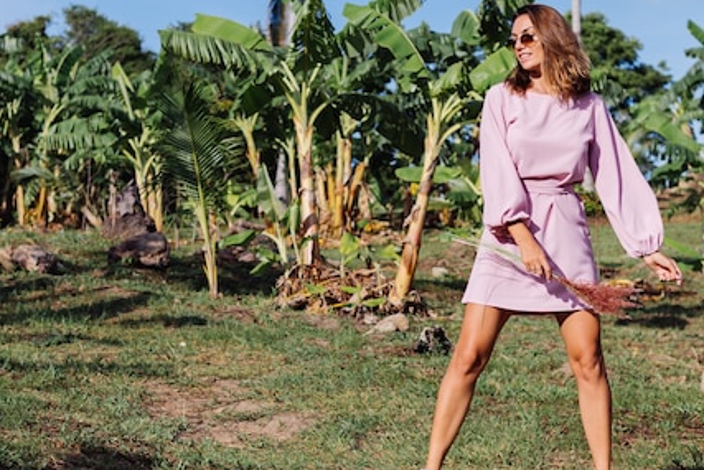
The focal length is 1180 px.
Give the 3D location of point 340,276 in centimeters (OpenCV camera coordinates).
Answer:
(-13, 45, 1299)

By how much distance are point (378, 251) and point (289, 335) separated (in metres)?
3.01

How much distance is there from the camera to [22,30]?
37.3 metres

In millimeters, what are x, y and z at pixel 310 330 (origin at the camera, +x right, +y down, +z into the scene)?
(-396, 920, 11379)

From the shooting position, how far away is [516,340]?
1128 centimetres

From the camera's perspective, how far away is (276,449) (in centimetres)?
700

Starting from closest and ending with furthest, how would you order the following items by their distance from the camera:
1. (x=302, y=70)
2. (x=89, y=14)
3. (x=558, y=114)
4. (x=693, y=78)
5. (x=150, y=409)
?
(x=558, y=114), (x=150, y=409), (x=302, y=70), (x=693, y=78), (x=89, y=14)

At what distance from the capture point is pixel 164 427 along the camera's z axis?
23.8 feet

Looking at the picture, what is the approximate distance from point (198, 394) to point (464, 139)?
1407 centimetres

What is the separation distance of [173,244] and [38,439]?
472 inches

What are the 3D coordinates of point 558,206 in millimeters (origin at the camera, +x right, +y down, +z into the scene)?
(820, -112, 4684)

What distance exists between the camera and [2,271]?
1330 centimetres

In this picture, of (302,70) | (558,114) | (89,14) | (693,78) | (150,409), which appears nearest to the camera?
(558,114)

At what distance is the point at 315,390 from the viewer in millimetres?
8702

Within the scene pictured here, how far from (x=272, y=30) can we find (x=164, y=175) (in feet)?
39.5

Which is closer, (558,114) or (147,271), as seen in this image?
(558,114)

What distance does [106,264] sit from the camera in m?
14.7

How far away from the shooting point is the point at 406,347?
1063 cm

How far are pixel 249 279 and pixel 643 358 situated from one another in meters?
5.82

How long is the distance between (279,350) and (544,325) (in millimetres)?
3467

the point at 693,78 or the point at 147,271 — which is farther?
the point at 693,78

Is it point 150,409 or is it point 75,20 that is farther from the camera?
point 75,20

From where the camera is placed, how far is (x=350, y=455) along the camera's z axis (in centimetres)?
681
